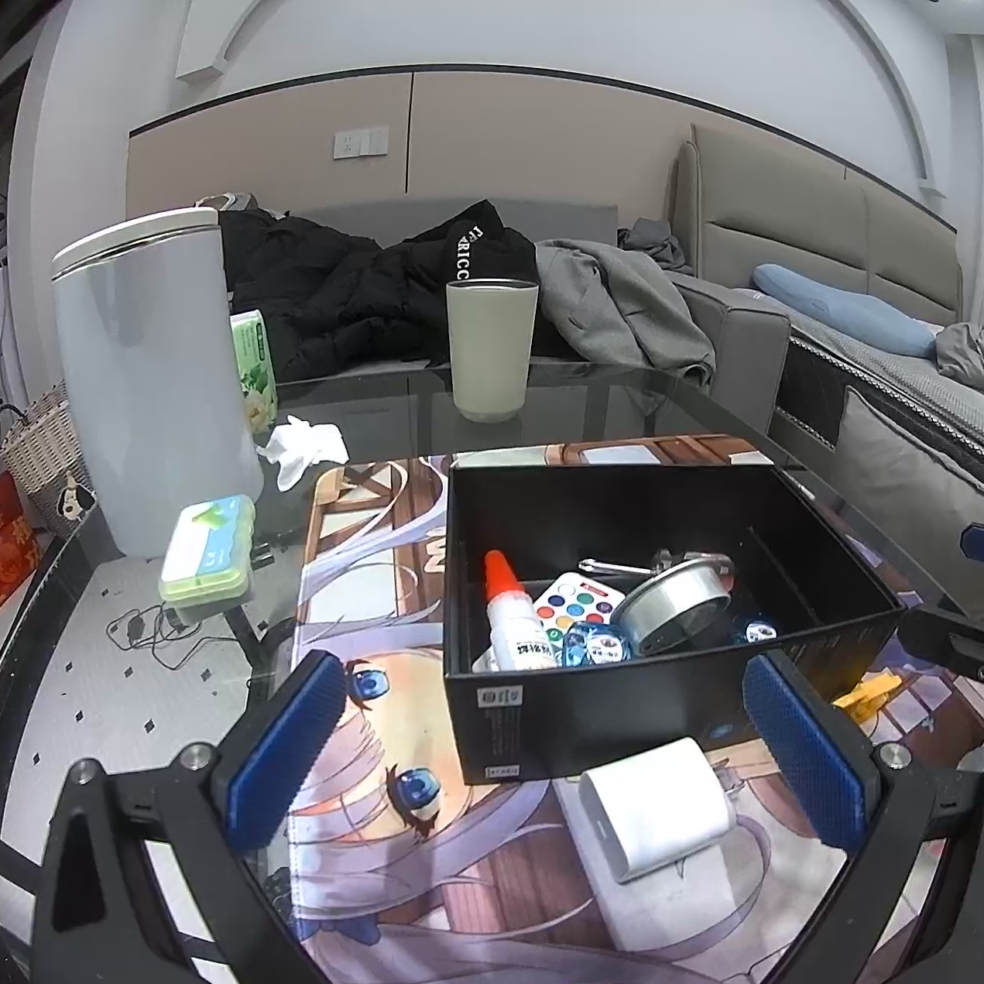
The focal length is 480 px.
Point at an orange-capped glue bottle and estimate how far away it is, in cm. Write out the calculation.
Position in the image: (520, 644)
Edge pixels: (489, 621), (533, 604)
Size in pixels = √((533 - 489)² + (621 - 604)²) = 47 px
Actual size ≈ 2.0 cm
Distance = focal length · actual size / size in pixels = 480 · 2.0 / 47 = 20.4 cm
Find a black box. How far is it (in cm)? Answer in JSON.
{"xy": [559, 721], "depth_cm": 13.8}
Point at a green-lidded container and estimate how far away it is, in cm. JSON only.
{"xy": [207, 564], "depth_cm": 19.6}
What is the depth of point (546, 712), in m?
0.133
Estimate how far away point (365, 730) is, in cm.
17.4
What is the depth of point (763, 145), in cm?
121.1
